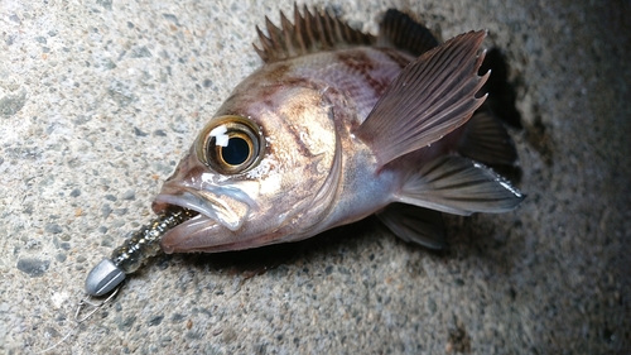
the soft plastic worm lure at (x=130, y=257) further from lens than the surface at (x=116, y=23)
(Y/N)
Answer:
N
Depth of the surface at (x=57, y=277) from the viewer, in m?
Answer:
0.202 metres
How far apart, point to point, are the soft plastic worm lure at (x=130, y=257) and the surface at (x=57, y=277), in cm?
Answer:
2.1 centimetres
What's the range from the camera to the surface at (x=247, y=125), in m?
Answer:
0.195 metres
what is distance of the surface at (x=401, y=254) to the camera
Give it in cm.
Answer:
24.7 centimetres
